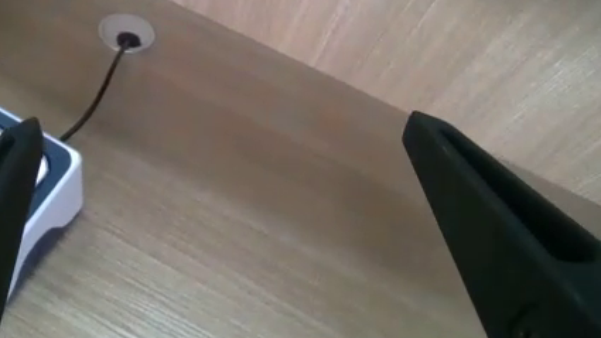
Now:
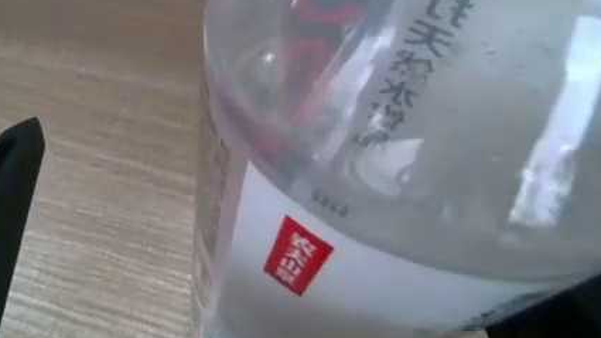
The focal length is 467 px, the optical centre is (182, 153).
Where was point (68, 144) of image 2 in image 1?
[246, 284]
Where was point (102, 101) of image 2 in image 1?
[265, 254]
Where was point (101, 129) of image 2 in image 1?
[266, 277]
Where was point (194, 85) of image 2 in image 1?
[323, 256]
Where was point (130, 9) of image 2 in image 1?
[280, 180]
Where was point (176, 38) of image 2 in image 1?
[311, 214]
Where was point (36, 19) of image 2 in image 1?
[218, 172]
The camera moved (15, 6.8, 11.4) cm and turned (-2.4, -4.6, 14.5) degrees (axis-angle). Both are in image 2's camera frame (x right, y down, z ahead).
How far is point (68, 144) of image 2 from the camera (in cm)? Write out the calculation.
In image 1: (246, 284)
Lens distortion: small
With the camera's turn undone = (246, 284) rotated by (2.4, 4.6, -14.5) degrees = (312, 240)
Disparity in x = 312 - 68 = 244 px
Pixels from centre = 312 - 182 = 130 px
Depth = (focal length × move right - pixels from centre × move ahead) / disparity = (467 × 15 - 130 × 11.4) / 244 = (7005 - 1482) / 244 = 5523 / 244 = 22.6 cm
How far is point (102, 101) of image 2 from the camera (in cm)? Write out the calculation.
In image 1: (265, 254)
Lens distortion: small
With the camera's turn undone = (265, 254) rotated by (2.4, 4.6, -14.5) degrees = (324, 207)
Disparity in x = 324 - 102 = 222 px
Pixels from centre = 324 - 182 = 142 px
Depth = (focal length × move right - pixels from centre × move ahead) / disparity = (467 × 15 - 142 × 11.4) / 222 = (7005 - 1618.8) / 222 = 5386.2 / 222 = 24.3 cm
